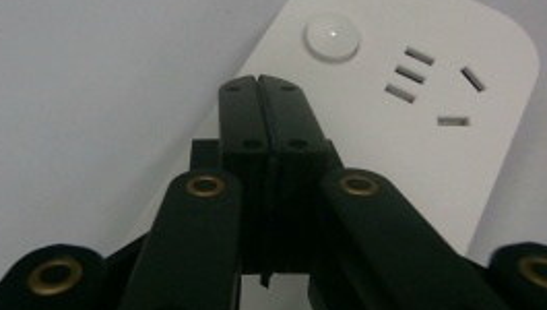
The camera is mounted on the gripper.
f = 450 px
Q: What distance separates the white power strip at <430, 127> from the camera?
A: around 118 mm
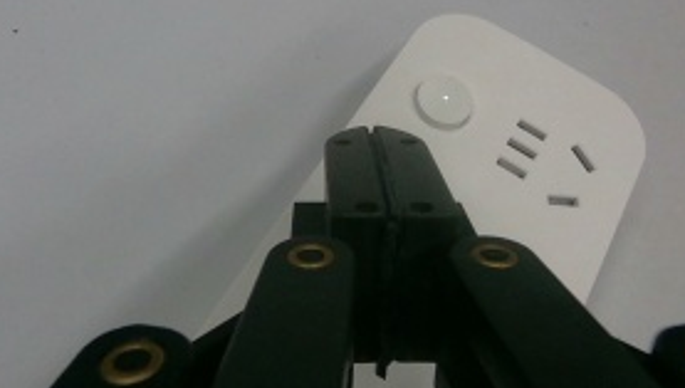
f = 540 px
Q: What distance separates the round button at <443, 102> from the camera?
A: around 136 mm
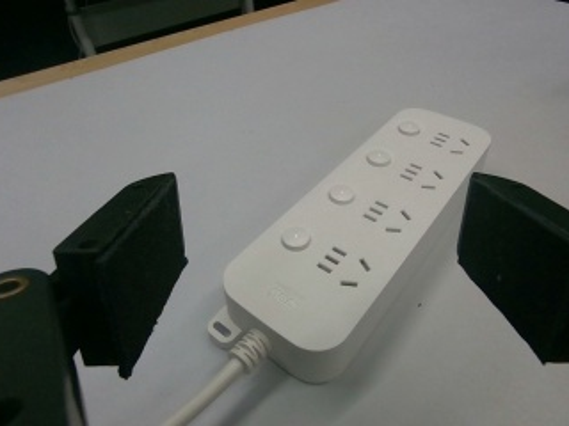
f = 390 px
Q: What distance separates the power strip at <363, 240> from the camera?
A: around 197 mm
